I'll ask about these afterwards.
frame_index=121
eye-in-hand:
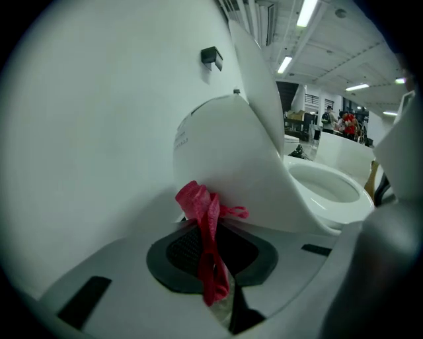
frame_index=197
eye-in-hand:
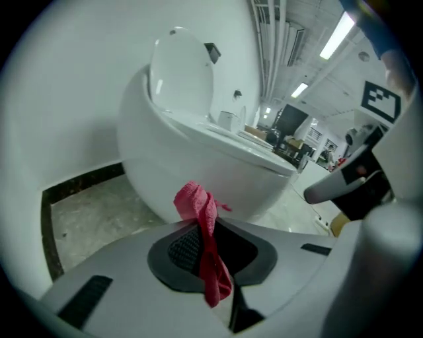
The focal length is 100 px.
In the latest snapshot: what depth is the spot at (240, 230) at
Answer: about 3.0 inches
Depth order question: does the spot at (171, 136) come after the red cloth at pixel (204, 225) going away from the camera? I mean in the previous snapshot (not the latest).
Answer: yes
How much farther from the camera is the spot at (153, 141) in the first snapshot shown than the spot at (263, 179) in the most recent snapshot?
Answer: 5.5 inches
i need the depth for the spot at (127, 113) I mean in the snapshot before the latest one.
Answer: about 8.2 inches
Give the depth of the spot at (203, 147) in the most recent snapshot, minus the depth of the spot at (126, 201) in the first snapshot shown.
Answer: -2.9 inches
